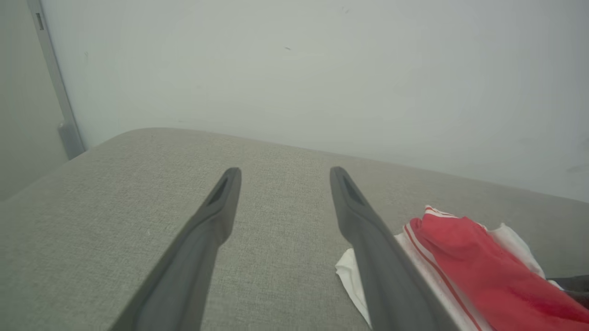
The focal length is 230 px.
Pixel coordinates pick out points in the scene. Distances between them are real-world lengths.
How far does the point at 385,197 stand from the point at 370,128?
29.0 centimetres

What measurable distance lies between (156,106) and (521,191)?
0.87 m

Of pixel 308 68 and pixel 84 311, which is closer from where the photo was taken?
pixel 84 311

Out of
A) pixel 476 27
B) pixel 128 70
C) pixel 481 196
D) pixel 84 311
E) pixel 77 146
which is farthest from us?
pixel 77 146

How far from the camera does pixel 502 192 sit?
40.7 centimetres

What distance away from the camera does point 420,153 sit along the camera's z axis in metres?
0.60

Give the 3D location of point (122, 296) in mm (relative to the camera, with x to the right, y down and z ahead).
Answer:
(-134, 110, 171)

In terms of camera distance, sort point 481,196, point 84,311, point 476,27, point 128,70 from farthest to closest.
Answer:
point 128,70
point 476,27
point 481,196
point 84,311

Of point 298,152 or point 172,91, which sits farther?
point 172,91

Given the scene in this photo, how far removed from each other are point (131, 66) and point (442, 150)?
82.8 cm

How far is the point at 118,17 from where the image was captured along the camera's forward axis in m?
0.49

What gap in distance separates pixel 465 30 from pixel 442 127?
0.719 feet

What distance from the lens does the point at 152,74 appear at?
554mm

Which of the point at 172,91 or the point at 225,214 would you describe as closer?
the point at 225,214

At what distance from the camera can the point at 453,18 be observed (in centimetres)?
44.5

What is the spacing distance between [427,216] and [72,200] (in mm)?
382

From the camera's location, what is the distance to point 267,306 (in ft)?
0.59

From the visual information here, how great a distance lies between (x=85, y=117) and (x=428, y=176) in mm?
901

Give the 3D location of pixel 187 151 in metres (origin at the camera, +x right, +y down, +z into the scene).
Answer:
(-0.171, -0.011, 0.364)

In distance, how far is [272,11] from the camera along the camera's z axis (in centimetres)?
46.9

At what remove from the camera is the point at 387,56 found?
0.49 m

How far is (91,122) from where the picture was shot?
63.9cm

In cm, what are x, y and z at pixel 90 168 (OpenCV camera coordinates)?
(-27.7, 1.4, 29.9)
